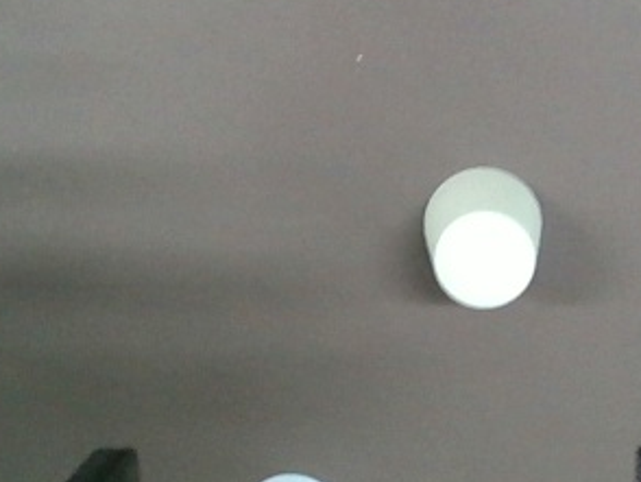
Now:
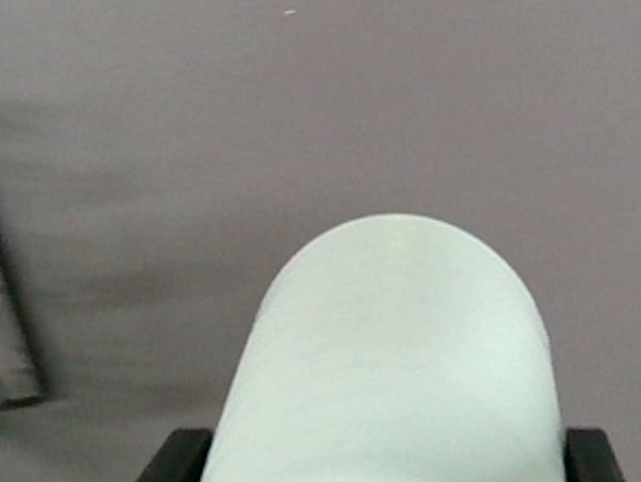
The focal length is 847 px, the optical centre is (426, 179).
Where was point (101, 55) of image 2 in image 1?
[184, 68]
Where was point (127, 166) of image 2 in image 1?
[186, 171]
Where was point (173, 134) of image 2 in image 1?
[233, 149]
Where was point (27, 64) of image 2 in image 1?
[117, 64]
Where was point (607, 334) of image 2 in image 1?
[592, 402]
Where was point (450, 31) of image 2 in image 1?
[496, 101]
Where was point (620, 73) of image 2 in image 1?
out of view
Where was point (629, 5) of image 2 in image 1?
out of view
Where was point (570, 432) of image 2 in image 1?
on the gripper
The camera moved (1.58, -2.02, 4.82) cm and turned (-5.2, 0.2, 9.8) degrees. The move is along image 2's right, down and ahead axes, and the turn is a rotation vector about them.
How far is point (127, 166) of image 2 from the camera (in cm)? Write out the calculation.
In image 1: (186, 171)
Lens distortion: small
Corrected for the turn = (186, 171) rotated by (5.2, -0.2, -9.8) degrees = (178, 136)
Disparity in x = 178 − 127 = 51 px
Pixels from centre = 178 − 426 = -248 px
Depth = (focal length × move right − pixels from centre × move ahead) / disparity = (847 × 1.58 − (-248) × 4.82) / 51 = (1338.26 − (-1195.36)) / 51 = 2533.62 / 51 = 49.7 cm
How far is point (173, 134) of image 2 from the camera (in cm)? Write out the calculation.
In image 1: (233, 149)
Lens distortion: small
Corrected for the turn = (233, 149) rotated by (5.2, -0.2, -9.8) degrees = (220, 106)
Disparity in x = 220 − 173 = 47 px
Pixels from centre = 220 − 426 = -206 px
Depth = (focal length × move right − pixels from centre × move ahead) / disparity = (847 × 1.58 − (-206) × 4.82) / 47 = (1338.26 − (-992.92)) / 47 = 2331.18 / 47 = 49.6 cm
